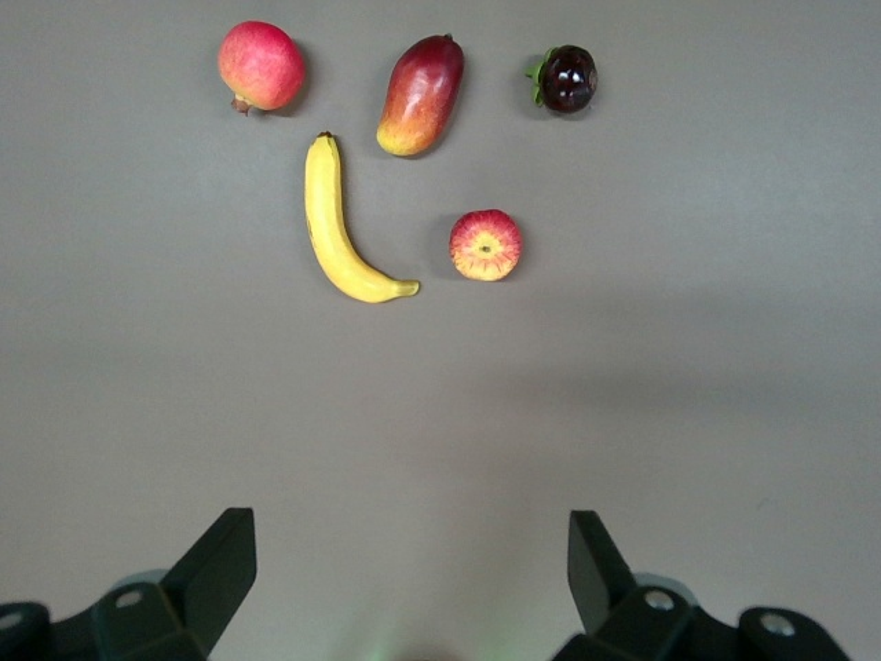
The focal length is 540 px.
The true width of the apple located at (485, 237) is 7.2 centimeters.
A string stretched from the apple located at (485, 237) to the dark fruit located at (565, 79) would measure 16.8 centimeters.
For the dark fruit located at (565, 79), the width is 6.3 centimeters.
